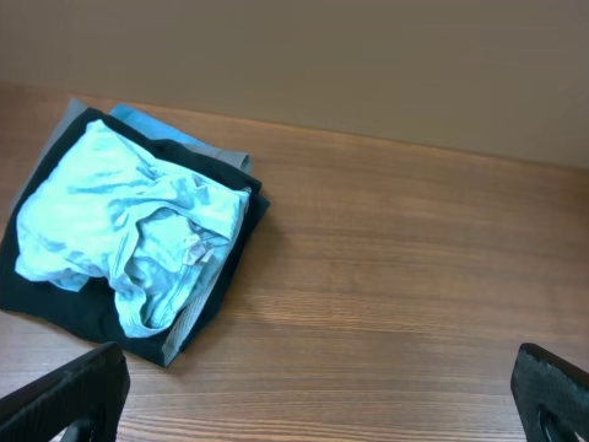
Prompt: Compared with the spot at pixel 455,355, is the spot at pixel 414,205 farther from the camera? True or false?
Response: True

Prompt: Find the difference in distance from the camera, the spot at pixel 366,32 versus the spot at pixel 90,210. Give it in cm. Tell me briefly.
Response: Estimated 15.7 centimetres.

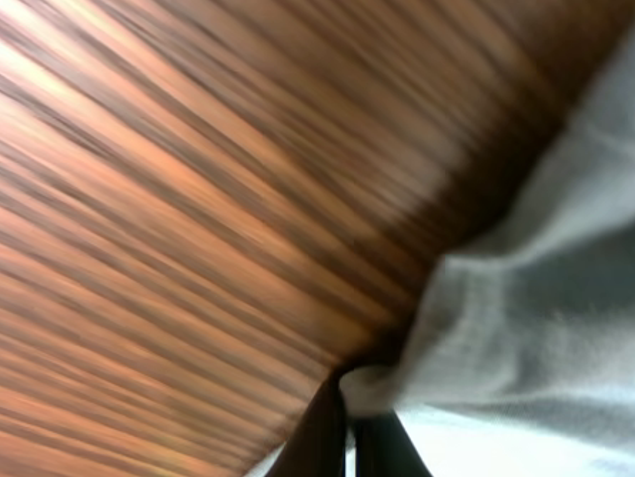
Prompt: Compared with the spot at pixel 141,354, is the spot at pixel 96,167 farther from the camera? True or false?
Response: False

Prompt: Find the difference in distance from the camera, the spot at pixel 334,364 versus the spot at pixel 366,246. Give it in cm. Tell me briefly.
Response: Estimated 2.0 centimetres.

